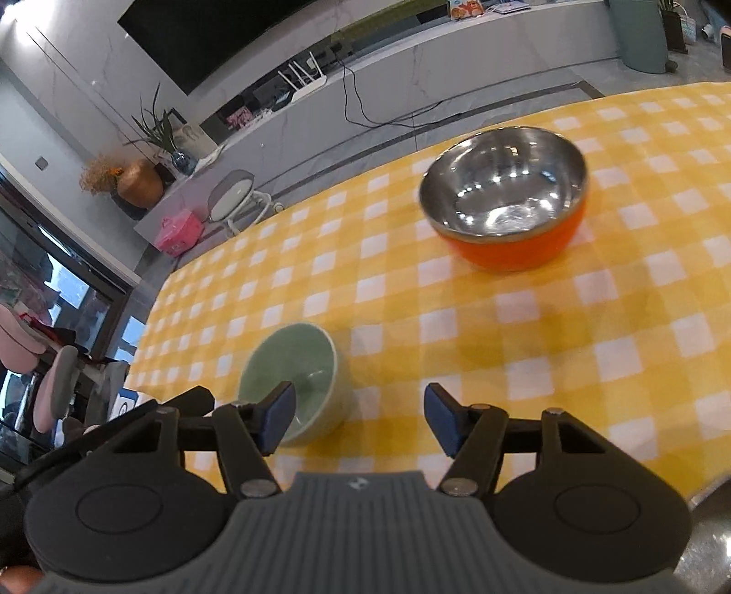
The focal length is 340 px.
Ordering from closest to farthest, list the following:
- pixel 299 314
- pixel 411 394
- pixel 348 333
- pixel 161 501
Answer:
pixel 161 501
pixel 411 394
pixel 348 333
pixel 299 314

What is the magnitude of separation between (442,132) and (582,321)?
1.150 metres

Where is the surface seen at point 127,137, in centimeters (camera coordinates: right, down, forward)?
(-148.0, -108.4, 160.3)

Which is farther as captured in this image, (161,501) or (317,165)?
(317,165)

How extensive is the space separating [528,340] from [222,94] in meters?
1.917

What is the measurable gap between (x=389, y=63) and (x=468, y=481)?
149.7cm

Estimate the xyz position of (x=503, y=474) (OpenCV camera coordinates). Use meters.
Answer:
(0.081, 0.095, 0.167)

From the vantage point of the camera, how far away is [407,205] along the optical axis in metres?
0.344

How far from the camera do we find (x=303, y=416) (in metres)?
0.264

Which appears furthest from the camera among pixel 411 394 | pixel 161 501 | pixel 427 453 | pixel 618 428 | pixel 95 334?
pixel 95 334

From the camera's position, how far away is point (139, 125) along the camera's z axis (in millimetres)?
1461

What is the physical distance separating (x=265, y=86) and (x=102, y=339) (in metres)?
1.952

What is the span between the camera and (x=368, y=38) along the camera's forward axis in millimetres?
1231

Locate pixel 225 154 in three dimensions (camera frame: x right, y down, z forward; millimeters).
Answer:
(-688, -785, 1532)

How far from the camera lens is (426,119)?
4.065 ft

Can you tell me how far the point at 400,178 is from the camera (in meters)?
0.377

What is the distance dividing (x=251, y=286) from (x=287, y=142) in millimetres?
1327

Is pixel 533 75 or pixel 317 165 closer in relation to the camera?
pixel 533 75

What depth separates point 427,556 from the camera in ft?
0.132

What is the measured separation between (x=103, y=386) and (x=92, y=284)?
103.7 centimetres

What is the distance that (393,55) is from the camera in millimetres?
1103

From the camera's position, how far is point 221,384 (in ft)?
1.134
